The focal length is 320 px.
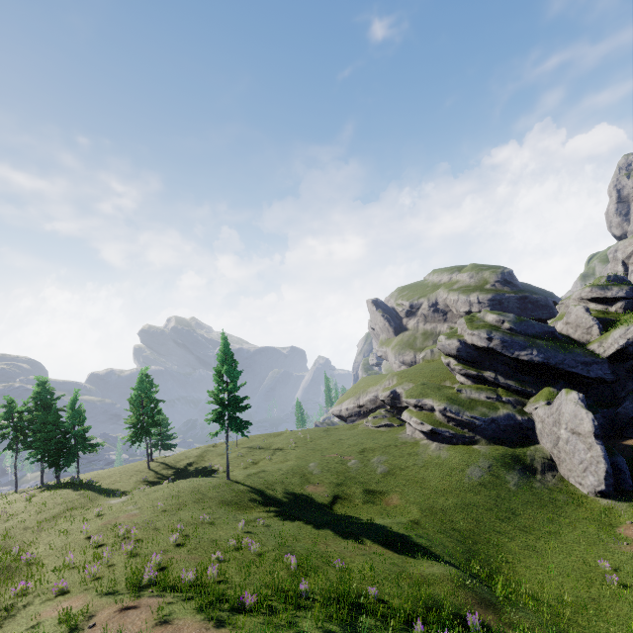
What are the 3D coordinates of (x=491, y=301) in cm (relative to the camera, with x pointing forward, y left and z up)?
(6056, -3340, 293)

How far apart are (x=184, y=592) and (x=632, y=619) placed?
22.8 metres

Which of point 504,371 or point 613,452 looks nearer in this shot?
point 613,452

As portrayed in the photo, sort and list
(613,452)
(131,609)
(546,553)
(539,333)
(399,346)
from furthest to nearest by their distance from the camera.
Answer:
1. (399,346)
2. (539,333)
3. (613,452)
4. (546,553)
5. (131,609)

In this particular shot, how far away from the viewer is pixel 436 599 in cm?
1611

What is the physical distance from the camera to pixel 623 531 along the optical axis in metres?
23.2

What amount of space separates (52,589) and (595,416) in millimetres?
46155

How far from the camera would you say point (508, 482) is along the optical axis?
30.1m

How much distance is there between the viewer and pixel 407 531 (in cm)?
2405

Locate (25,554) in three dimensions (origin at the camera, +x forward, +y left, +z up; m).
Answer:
(21.05, 19.37, -15.82)

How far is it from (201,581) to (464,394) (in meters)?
35.7

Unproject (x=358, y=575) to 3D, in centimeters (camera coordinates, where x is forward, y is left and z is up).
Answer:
(1780, -236, -1454)

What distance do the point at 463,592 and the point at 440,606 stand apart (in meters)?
3.03

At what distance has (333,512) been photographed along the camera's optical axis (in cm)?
2752

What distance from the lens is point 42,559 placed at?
19.7m

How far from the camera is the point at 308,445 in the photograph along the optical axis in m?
44.3

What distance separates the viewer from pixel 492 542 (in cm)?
2386

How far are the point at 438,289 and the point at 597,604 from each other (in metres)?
63.0

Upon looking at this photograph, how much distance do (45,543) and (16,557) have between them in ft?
9.80

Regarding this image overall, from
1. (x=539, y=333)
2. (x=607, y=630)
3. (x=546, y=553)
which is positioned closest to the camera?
(x=607, y=630)

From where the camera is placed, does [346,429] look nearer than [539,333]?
No

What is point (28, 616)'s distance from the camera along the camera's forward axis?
1384cm
